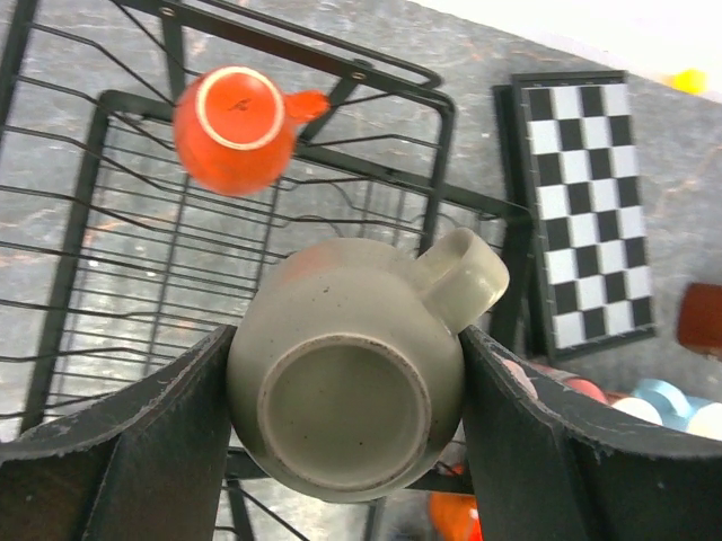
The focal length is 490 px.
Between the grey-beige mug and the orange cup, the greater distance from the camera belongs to the orange cup.
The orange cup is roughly 5.8 cm across.
